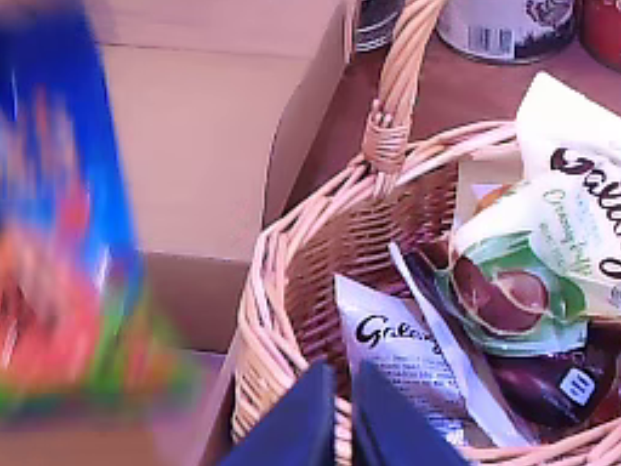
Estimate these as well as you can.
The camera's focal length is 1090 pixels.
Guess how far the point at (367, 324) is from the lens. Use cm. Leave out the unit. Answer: 43.8
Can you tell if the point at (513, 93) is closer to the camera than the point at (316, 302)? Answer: nope
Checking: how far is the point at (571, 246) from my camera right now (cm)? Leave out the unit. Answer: 42.1
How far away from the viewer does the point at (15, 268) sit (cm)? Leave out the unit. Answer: 41.3
